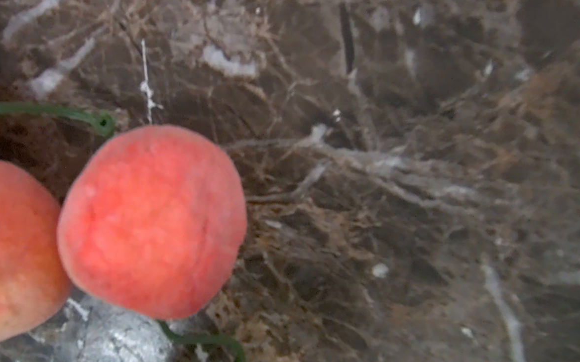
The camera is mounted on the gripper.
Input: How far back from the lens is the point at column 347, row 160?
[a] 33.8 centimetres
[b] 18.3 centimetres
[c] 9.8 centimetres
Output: [c] 9.8 centimetres
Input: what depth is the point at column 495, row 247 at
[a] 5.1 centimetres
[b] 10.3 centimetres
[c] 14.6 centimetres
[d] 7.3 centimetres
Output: [b] 10.3 centimetres
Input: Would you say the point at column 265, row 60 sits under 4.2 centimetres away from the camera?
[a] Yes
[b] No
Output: [b] No
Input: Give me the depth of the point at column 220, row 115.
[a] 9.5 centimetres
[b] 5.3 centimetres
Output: [a] 9.5 centimetres
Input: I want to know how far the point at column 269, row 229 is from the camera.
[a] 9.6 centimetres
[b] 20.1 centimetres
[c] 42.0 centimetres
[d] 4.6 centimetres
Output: [a] 9.6 centimetres
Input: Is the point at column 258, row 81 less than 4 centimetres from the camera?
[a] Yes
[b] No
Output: [b] No
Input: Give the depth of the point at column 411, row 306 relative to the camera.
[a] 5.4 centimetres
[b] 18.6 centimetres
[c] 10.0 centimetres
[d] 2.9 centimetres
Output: [c] 10.0 centimetres
